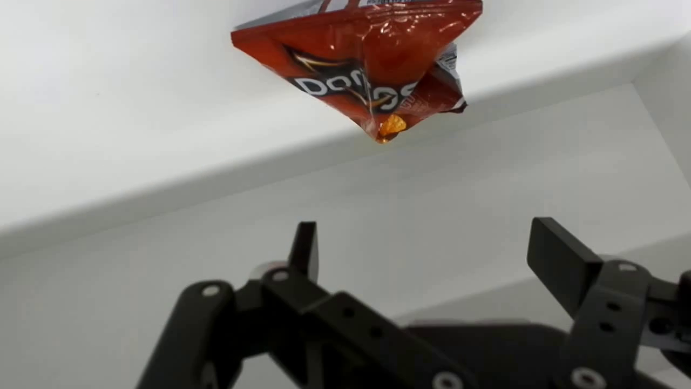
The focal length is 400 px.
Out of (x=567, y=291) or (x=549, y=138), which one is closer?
(x=567, y=291)

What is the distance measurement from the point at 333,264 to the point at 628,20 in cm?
36.7

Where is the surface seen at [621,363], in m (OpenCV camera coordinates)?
(0.050, 0.031, 0.073)

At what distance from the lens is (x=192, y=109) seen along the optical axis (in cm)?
31.3

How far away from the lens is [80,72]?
25.3 centimetres

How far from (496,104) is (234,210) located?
318 mm

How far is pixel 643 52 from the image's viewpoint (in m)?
0.407

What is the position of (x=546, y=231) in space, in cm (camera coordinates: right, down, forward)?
(7.3, 1.3, 14.7)

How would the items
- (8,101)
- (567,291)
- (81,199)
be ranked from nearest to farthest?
(567,291) → (8,101) → (81,199)

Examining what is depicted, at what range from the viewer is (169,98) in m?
0.294

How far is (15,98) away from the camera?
26.0cm

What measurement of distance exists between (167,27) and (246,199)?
0.826 feet

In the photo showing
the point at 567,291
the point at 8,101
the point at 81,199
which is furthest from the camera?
the point at 81,199

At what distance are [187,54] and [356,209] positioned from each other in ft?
0.822

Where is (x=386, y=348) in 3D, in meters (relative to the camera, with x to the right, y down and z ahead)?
(0.008, 0.031, 0.080)

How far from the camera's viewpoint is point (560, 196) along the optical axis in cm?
44.3

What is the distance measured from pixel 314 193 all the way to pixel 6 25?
30.1 centimetres

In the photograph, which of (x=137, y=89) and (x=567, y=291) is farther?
(x=137, y=89)

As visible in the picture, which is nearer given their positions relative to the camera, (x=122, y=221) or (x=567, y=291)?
(x=567, y=291)

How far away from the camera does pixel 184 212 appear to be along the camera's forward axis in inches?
18.42

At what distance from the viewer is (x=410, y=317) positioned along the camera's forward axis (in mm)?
431

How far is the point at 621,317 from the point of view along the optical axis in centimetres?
8.8

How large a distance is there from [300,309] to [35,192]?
388 mm
